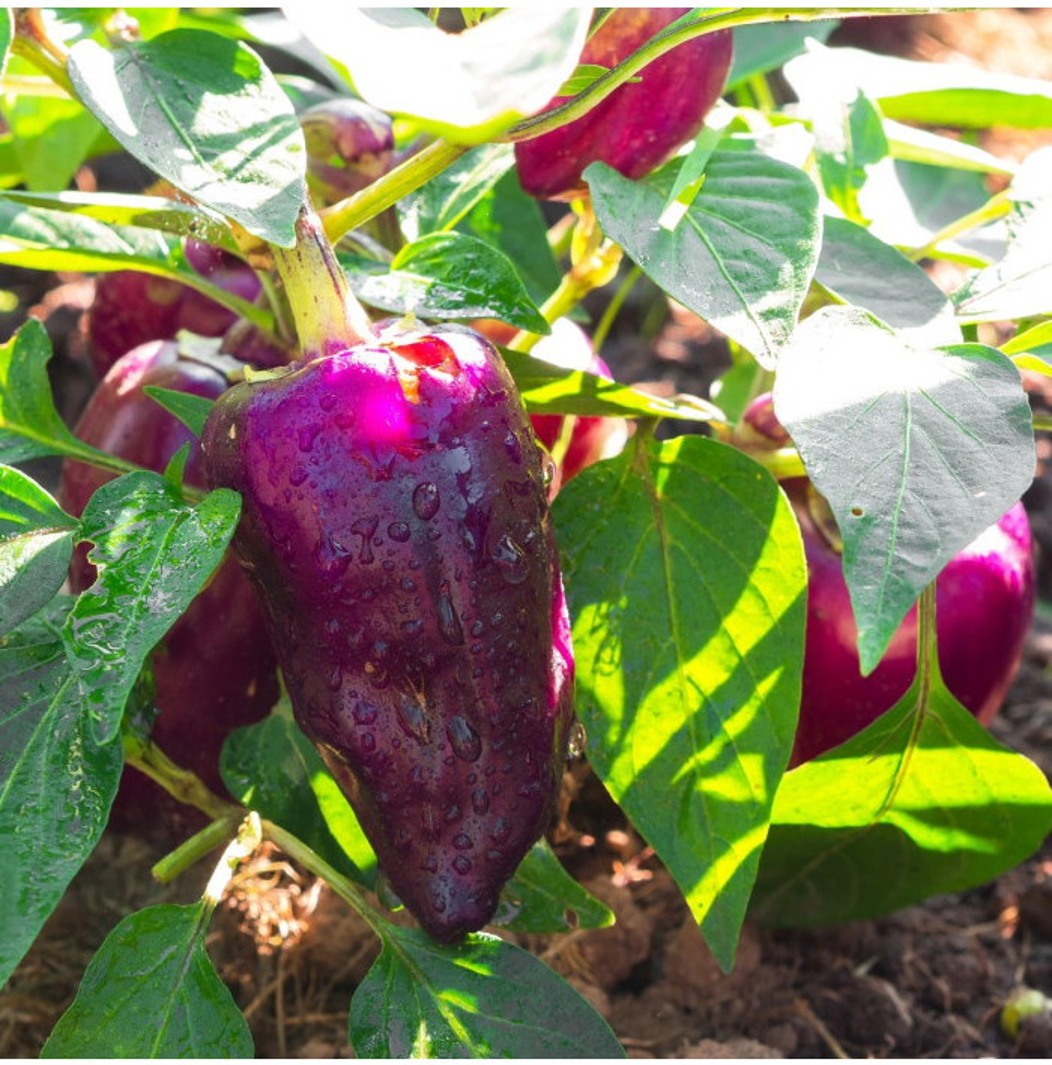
Depth estimate for the shaded leaf at pixel x=900, y=454, please. (Unit: centimeters)
34.1 cm
depth of the spot at pixel x=756, y=436
(Unit: centimeters)
46.6 cm
What is the distance between the camera and the green leaf at pixel x=689, y=657 (centimeters)?
39.4 cm
So how far away from us is the pepper stem at pixel x=319, y=292 in this picture (centimeters)?
37.0 cm
Estimate the camera's range to the ripe purple pepper at pixel x=412, y=598. (Unit: centimeters)
35.5 cm
